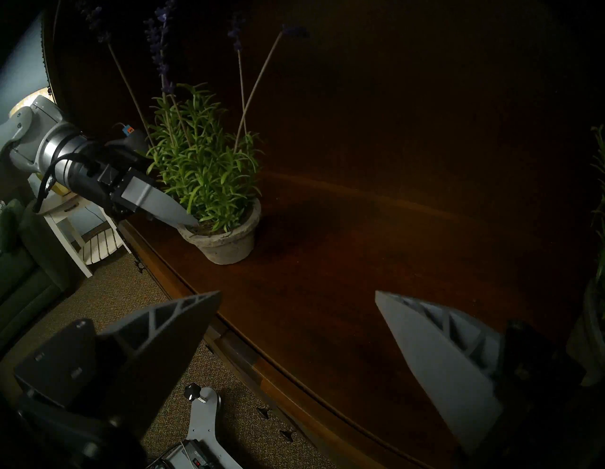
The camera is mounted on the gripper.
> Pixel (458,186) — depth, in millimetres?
about 274 millimetres
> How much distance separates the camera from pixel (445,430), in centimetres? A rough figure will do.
about 12 centimetres
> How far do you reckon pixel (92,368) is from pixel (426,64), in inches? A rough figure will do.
about 14 inches
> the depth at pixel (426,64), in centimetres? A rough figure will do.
about 22 centimetres
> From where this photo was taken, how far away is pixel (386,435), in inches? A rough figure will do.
about 5 inches
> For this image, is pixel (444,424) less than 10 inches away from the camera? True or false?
true
